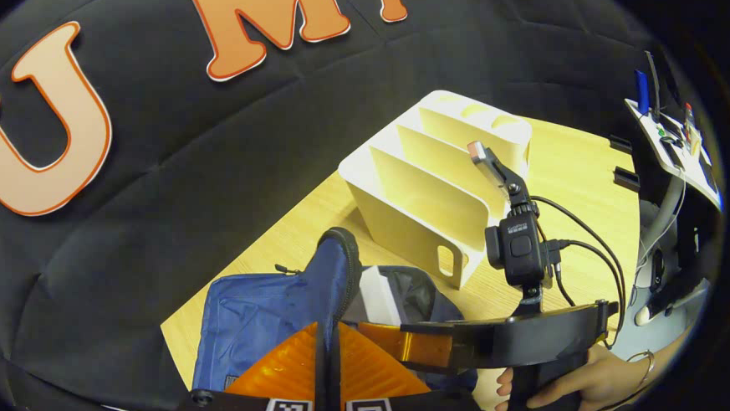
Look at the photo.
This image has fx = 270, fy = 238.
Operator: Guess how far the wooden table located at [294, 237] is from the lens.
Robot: ~61 centimeters
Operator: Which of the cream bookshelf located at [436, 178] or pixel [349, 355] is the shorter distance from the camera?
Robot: pixel [349, 355]
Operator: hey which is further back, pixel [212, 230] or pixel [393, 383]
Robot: pixel [212, 230]
